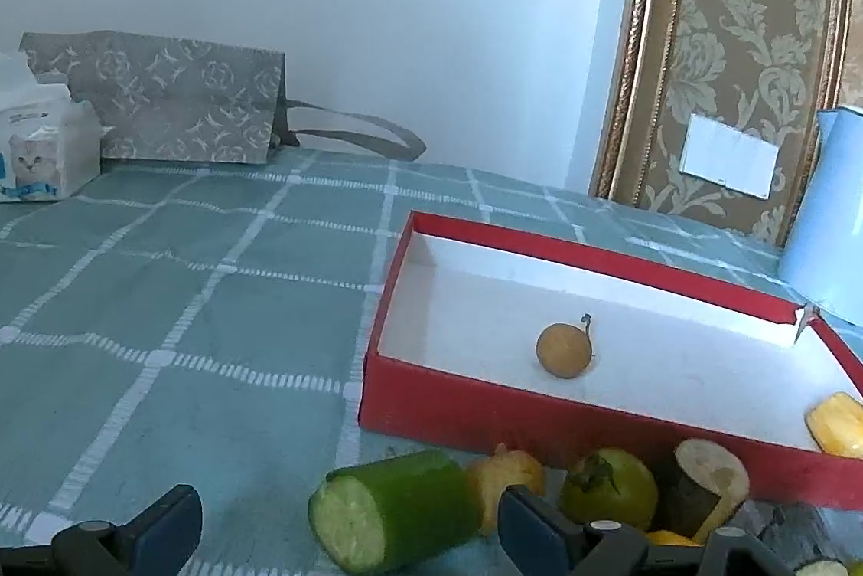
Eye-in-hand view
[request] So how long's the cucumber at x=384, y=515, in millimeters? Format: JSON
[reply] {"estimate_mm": 50}
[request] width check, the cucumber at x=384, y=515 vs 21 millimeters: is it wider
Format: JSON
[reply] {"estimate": true}
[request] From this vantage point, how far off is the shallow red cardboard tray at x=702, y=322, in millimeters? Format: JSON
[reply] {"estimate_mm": 353}
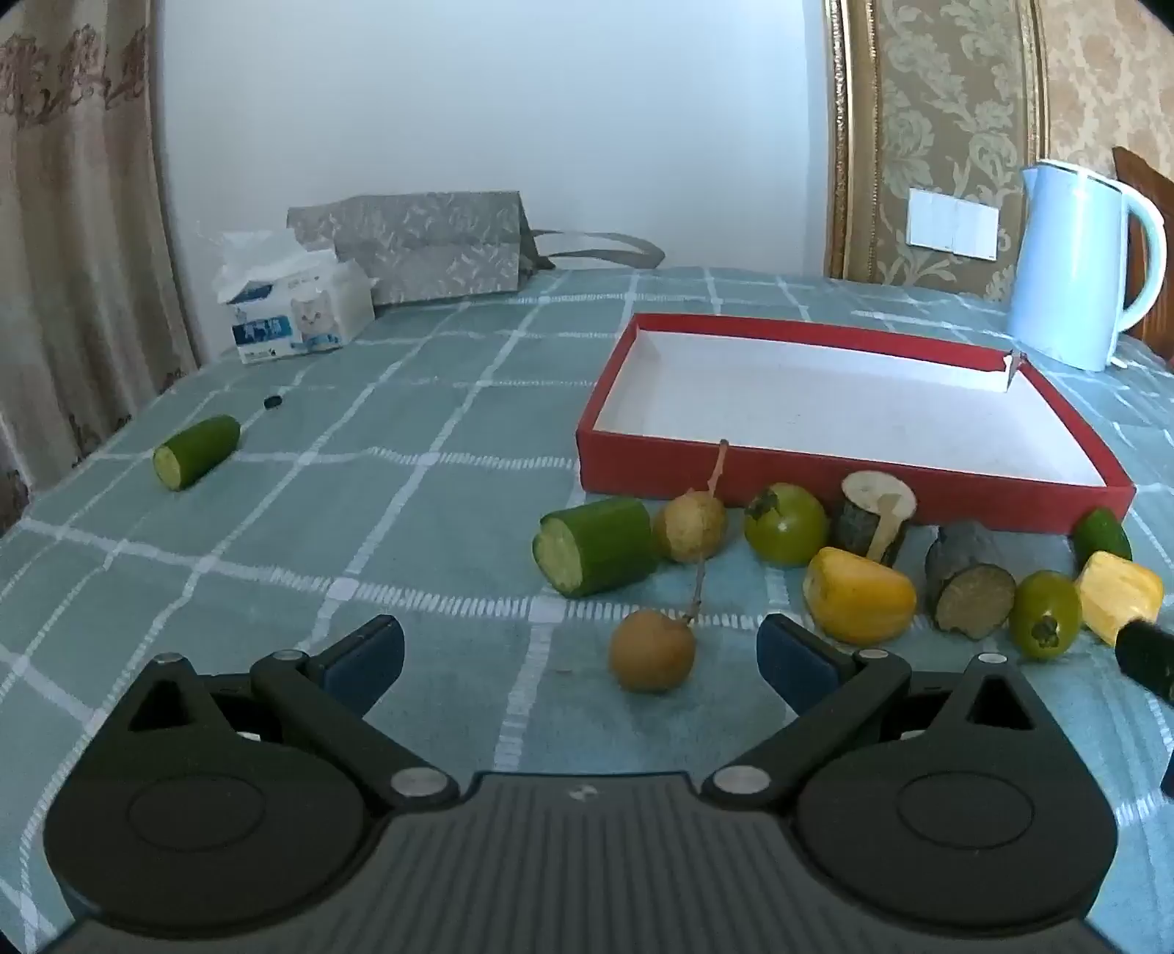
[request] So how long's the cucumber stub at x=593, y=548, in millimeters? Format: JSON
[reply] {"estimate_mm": 47}
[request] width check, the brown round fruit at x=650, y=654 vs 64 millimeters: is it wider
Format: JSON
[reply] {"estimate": false}
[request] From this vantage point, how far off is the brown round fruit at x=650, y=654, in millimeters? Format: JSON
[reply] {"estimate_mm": 162}
